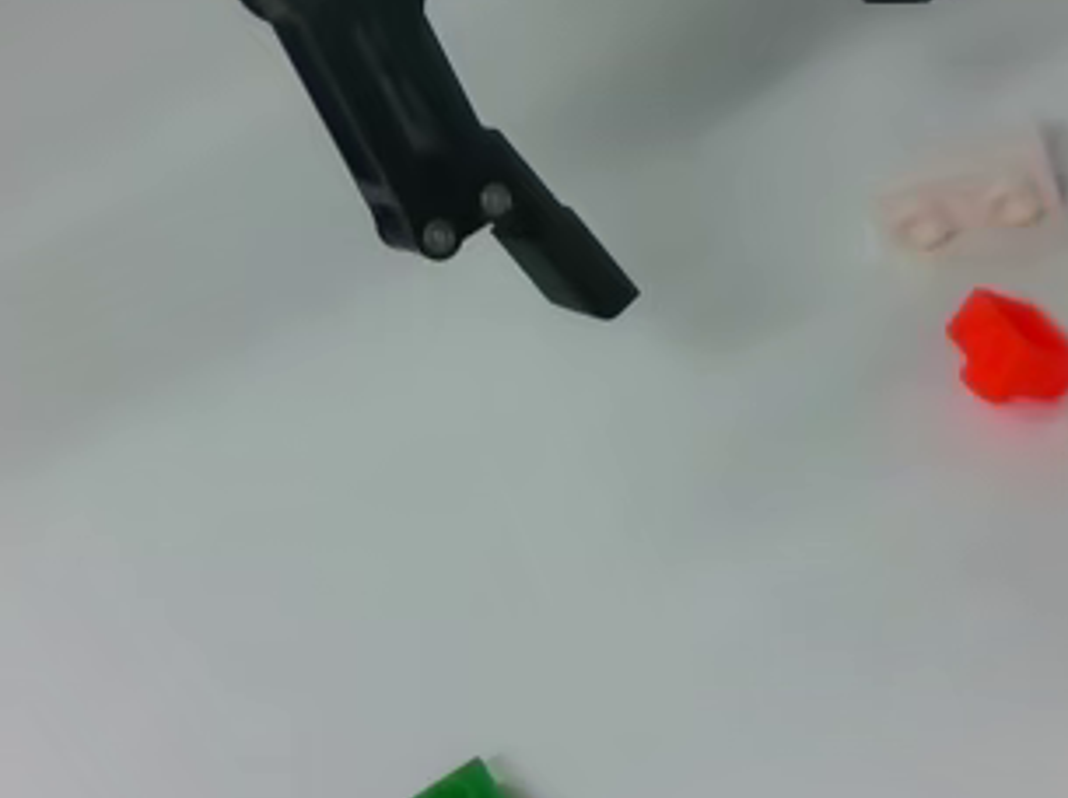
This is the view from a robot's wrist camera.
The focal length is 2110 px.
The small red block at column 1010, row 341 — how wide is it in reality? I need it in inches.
About 0.8in, judging by the image.
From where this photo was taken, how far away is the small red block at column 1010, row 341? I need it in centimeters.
Estimated at 34.2cm.
